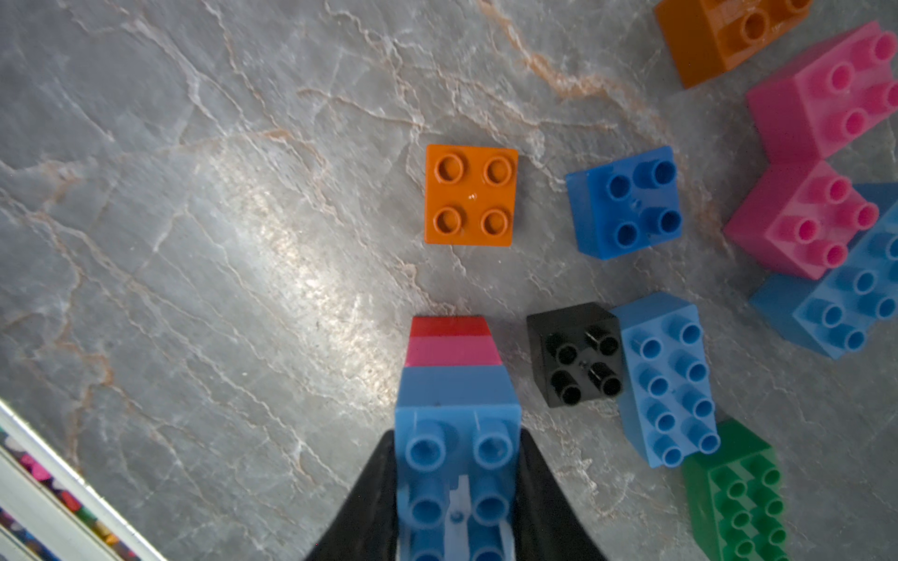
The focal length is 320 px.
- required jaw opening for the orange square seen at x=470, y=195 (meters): 0.031
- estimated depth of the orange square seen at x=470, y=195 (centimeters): 10.8
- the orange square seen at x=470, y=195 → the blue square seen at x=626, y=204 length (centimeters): 5.7
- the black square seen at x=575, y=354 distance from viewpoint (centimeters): 11.9
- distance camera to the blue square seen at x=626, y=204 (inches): 4.5
